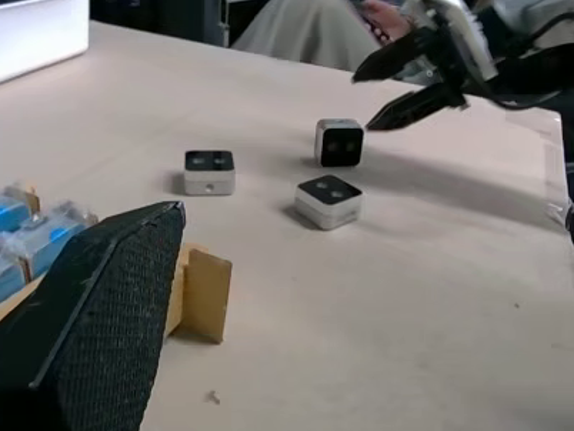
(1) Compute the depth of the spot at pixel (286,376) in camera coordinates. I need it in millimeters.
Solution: 298 mm.
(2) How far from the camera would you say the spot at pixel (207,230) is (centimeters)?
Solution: 41.1 cm.
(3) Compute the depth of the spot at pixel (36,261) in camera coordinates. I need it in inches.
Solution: 12.0 in.
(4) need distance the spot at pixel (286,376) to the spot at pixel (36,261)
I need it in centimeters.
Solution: 14.3 cm.
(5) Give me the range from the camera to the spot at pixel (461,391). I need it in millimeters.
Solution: 295 mm.
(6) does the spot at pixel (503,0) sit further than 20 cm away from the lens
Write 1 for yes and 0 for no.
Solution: 1
